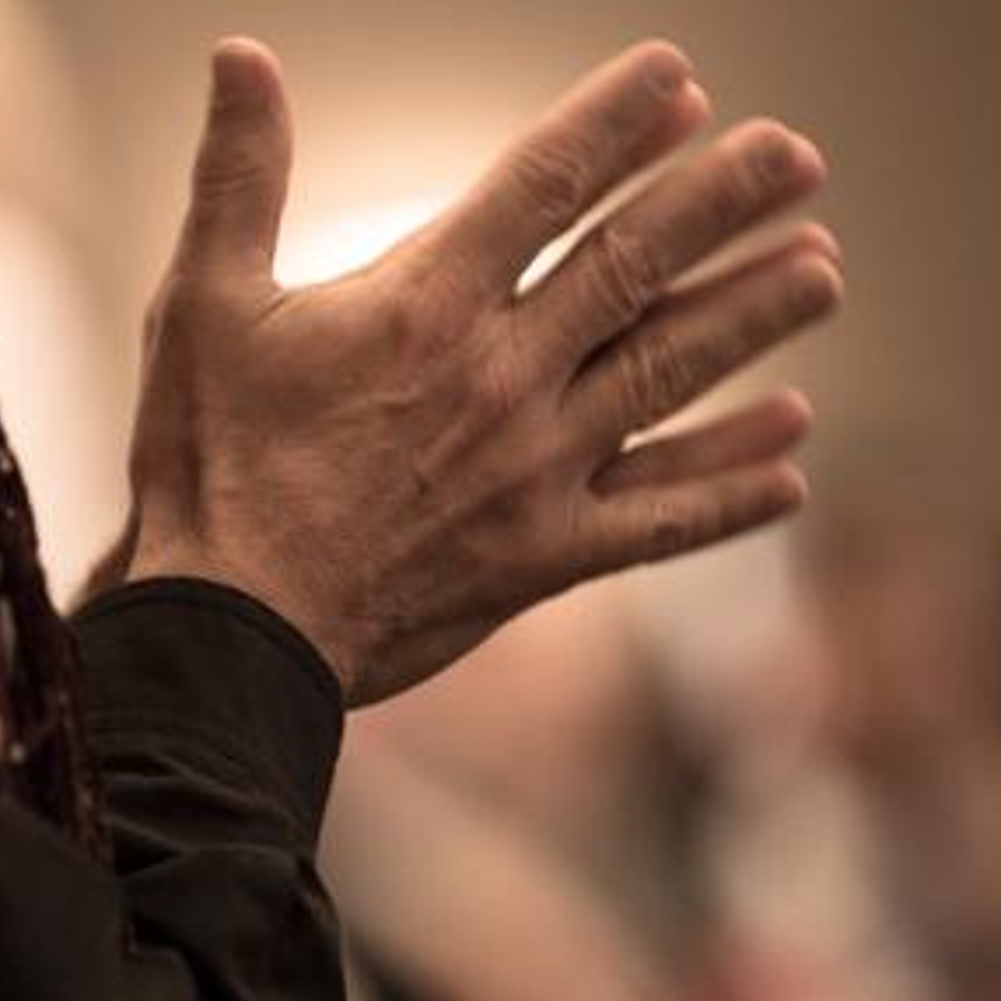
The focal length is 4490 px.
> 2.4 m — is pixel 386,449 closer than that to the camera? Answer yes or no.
yes
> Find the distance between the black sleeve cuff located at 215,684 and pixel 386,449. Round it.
approx. 0.1 m
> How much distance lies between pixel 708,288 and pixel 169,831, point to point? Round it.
approx. 0.3 m
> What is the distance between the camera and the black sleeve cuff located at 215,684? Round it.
approx. 1.1 m
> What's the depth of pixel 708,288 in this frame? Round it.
approx. 1.3 m
